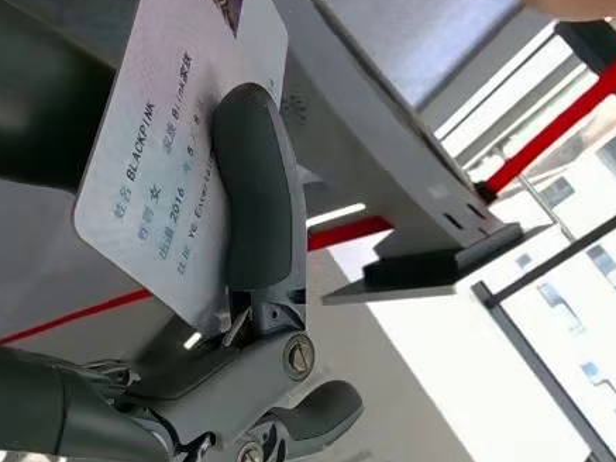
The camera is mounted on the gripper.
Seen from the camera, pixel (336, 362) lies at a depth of 3.21 meters.
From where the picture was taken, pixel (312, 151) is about 1.30 meters away.
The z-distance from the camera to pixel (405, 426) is 3.04 meters.
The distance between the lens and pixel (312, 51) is 1.33 meters.
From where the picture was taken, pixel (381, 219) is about 1.23 meters away.
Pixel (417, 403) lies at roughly 3.00 meters from the camera.
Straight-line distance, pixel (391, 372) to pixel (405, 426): 0.27 meters.
